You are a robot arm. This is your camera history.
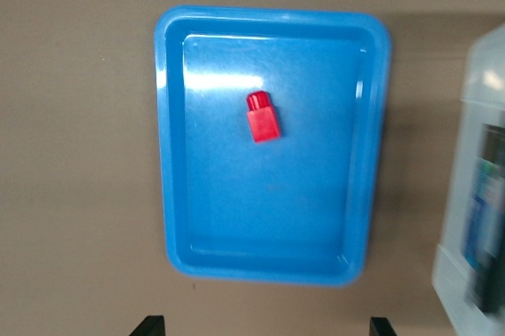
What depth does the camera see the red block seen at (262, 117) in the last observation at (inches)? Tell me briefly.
16.0 inches.
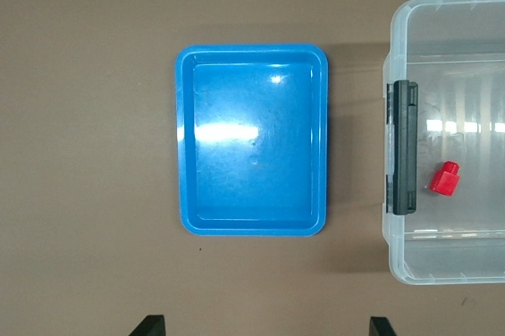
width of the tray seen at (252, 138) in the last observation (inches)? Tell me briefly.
Probably around 10.3 inches.
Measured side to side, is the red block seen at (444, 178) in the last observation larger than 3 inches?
nope
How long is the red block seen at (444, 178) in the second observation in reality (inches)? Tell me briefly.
Around 2.4 inches, longest side.
